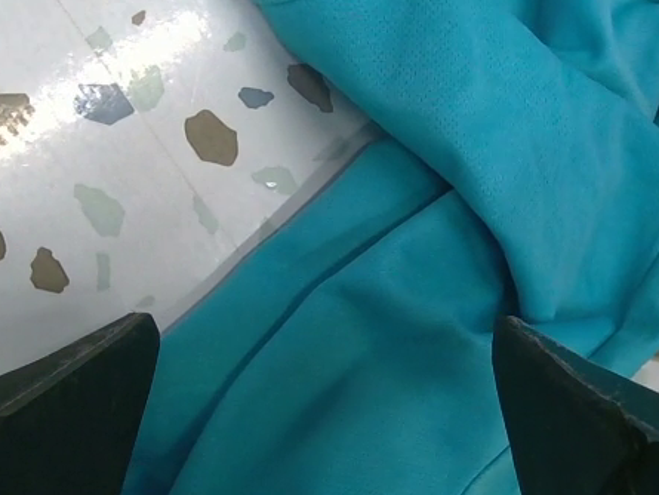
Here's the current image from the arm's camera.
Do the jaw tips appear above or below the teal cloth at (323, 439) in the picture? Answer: above
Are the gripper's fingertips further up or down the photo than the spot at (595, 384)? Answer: up
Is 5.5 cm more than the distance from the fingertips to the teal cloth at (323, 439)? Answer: yes
